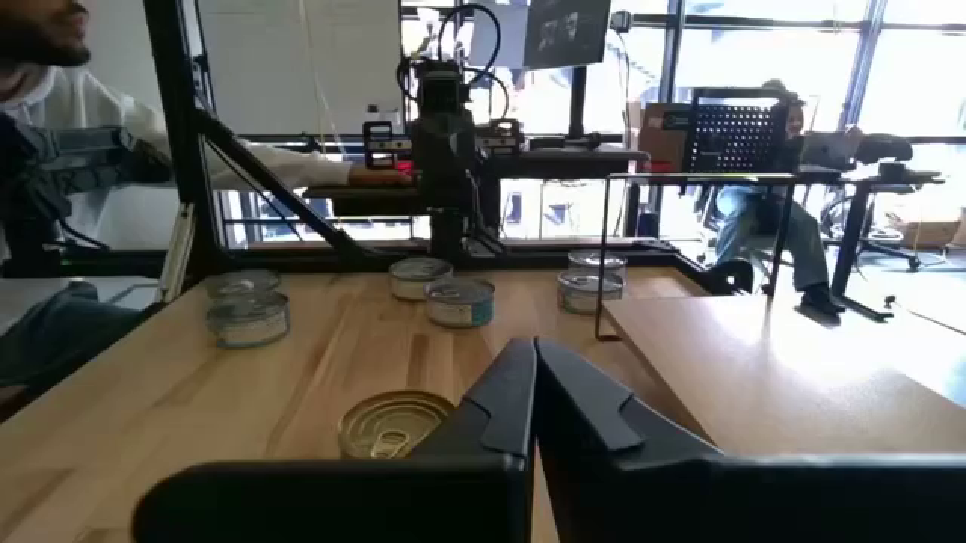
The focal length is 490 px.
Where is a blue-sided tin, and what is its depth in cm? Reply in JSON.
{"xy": [461, 302], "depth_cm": 57.1}
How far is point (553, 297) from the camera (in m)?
0.670
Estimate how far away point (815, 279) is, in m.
2.923
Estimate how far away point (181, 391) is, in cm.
43.4
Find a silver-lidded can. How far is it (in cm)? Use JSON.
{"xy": [414, 272], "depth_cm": 68.3}
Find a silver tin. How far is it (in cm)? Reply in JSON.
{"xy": [249, 315], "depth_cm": 52.1}
